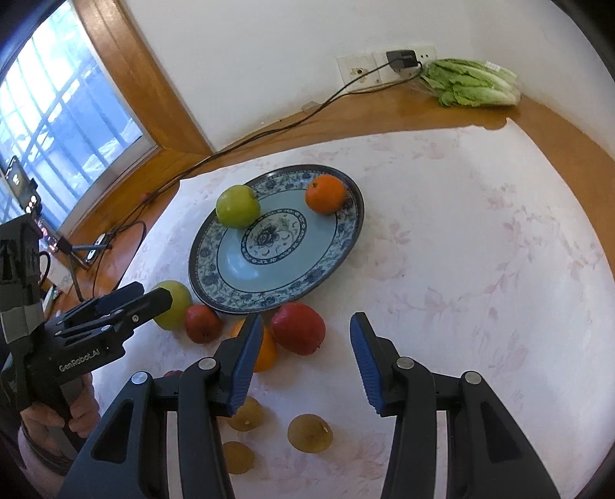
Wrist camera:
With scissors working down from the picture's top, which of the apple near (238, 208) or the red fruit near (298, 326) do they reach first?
The apple
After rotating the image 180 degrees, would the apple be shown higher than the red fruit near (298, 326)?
No
